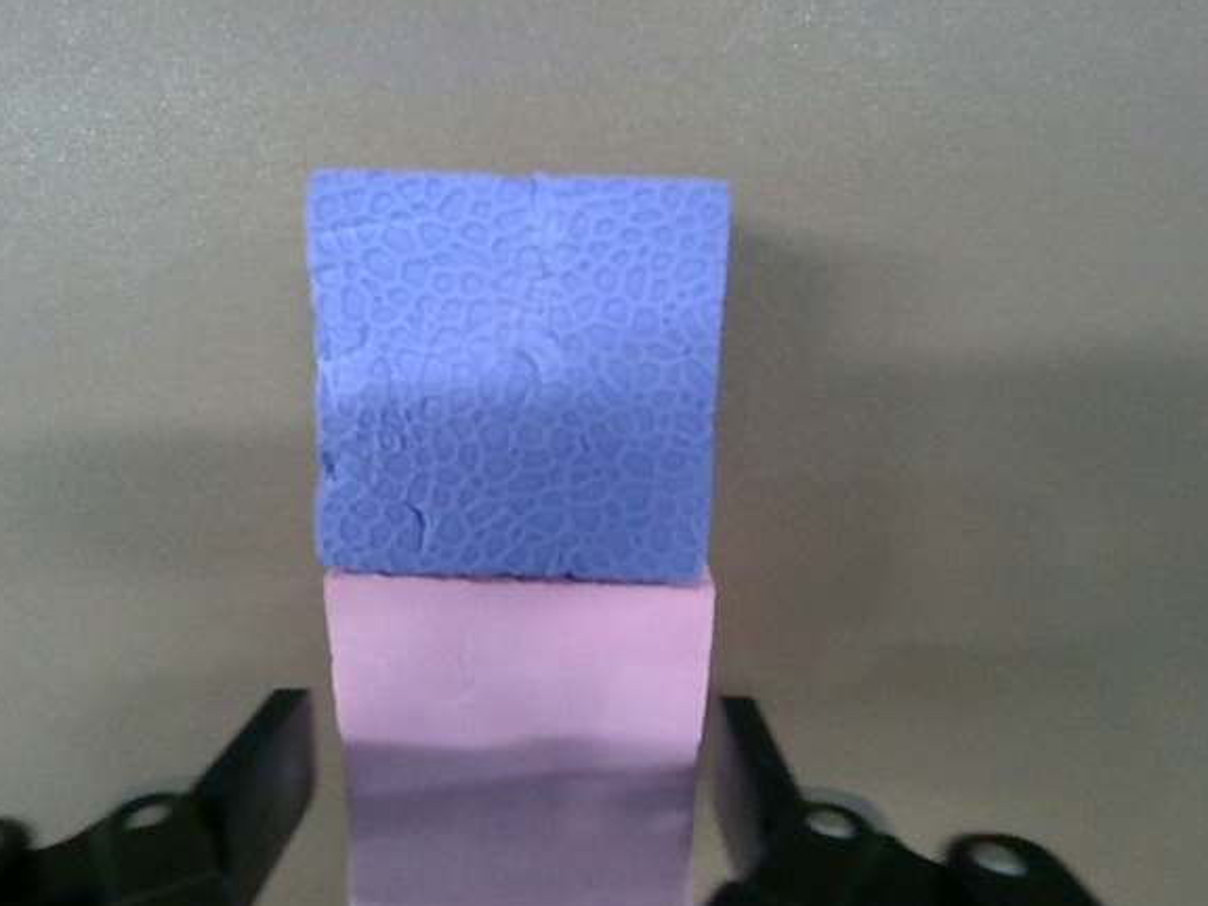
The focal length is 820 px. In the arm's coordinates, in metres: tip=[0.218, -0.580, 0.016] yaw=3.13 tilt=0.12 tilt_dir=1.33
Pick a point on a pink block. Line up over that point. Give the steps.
Pink block: pixel (517, 745)
Spot straight below the gripper: (514, 747)
Error right in the image: about 0.005 m
Error up in the image: about 0.021 m
Image right, in the arm's axes = (cos(yaw), sin(yaw)) = (cos(3.13), sin(3.13)) = (-1.000, 0.012)
Image up, in the arm's axes = (-sin(yaw), cos(yaw)) = (-0.012, -1.000)
Move = error right * image right + error up * image up = 0.005 * (-1.000, 0.012) + 0.021 * (-0.012, -1.000) = (-0.005, -0.021) m
Goal = tip + move = (0.218, -0.580) + (-0.005, -0.021) = (0.213, -0.601) m
Distance to move = sqrt((-0.005)^2 + (-0.021)^2) = 0.022 m
Lined up already (within 0.02 m)? 0.022 >= 0.02, so no
